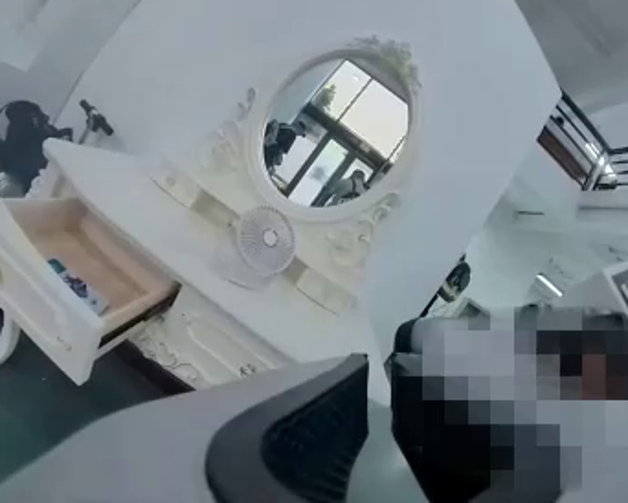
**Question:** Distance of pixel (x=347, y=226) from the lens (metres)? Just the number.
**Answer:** 0.896

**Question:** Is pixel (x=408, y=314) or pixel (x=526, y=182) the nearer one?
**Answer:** pixel (x=408, y=314)

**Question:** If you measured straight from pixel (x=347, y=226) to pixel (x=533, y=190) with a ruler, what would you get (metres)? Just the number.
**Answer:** 2.614

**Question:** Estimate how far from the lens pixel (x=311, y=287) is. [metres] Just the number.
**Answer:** 0.816

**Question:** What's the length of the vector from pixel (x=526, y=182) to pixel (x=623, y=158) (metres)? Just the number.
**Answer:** 1.979

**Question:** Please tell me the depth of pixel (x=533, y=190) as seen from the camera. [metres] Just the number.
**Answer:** 2.254

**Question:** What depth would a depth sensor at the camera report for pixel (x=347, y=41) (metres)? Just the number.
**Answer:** 0.785

